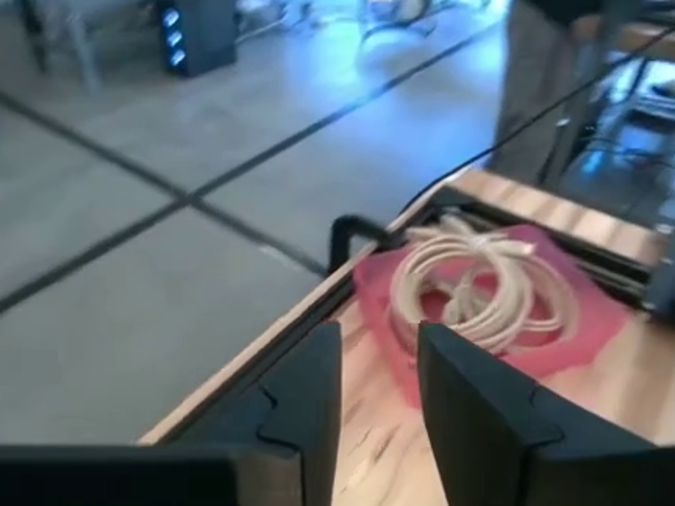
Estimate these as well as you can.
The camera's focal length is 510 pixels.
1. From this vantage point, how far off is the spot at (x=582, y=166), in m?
Looks like 2.43 metres.
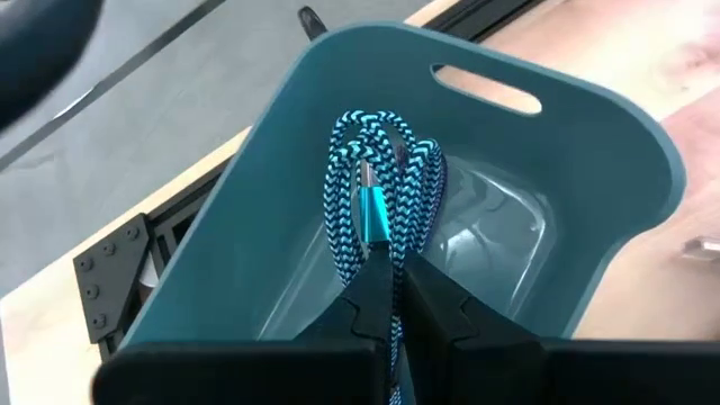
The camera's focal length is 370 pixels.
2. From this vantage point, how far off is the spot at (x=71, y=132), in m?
Looks like 1.69 metres.
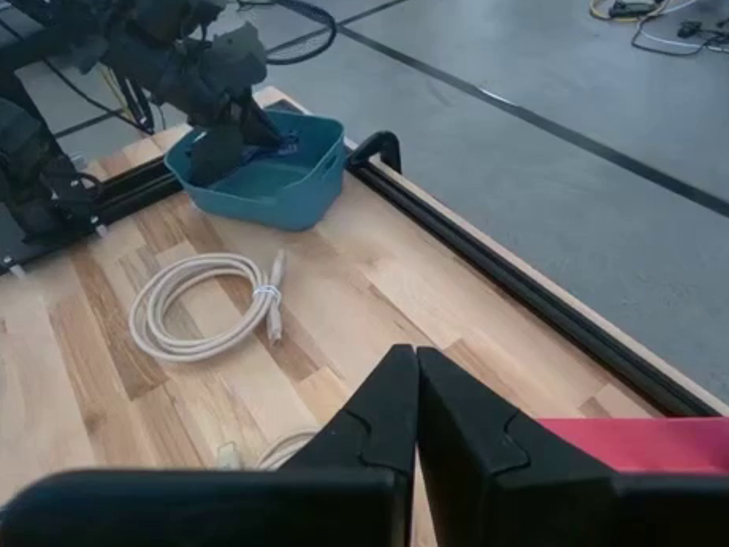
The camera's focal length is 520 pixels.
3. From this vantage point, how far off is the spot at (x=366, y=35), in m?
Looks like 3.24 metres.
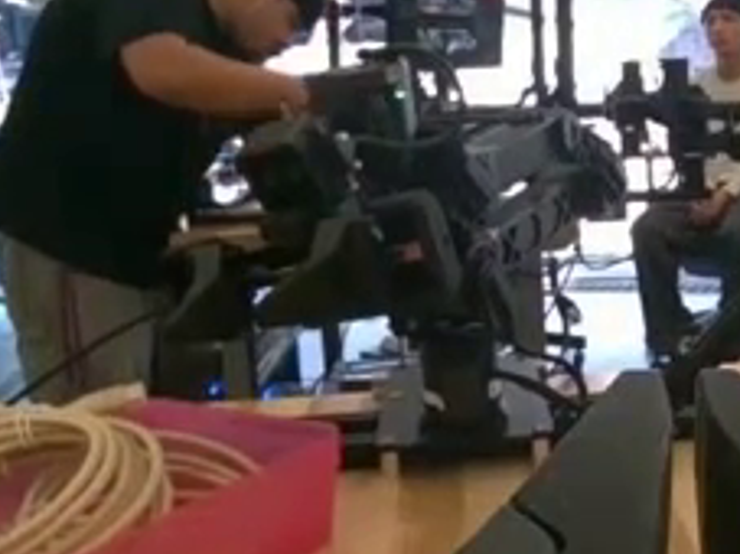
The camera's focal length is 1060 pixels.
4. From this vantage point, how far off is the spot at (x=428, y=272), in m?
Looks like 0.68 metres.
